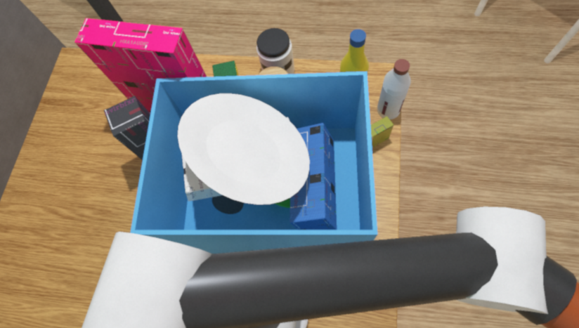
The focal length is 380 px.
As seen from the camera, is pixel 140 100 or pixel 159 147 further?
pixel 140 100

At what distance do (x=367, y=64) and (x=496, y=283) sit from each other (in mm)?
505

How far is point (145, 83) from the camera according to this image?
2.582ft

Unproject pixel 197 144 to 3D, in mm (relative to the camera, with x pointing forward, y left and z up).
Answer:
(638, 154, 33)

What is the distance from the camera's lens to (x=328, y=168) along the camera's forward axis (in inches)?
30.00

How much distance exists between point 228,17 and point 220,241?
1549 mm

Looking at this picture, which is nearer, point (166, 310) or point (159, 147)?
point (166, 310)

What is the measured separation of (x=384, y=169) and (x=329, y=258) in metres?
0.50

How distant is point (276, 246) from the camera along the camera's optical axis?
71.8 centimetres

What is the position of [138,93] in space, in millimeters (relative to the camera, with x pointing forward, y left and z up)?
(836, 331, 156)

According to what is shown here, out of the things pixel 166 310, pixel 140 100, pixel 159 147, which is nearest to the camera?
pixel 166 310

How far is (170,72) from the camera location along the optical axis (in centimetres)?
72.7

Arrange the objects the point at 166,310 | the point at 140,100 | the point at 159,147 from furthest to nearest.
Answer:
the point at 140,100
the point at 159,147
the point at 166,310

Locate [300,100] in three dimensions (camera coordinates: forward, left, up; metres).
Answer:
(0.780, -0.023, 0.132)

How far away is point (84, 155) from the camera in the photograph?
937mm

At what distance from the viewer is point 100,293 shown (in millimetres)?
343

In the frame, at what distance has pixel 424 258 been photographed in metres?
0.41

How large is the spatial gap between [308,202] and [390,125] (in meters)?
0.26

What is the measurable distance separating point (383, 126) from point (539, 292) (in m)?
0.47

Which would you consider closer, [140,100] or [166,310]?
[166,310]

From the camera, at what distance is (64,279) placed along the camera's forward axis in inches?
32.64

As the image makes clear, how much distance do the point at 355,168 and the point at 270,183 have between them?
27.2cm

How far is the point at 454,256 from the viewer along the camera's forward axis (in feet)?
1.37
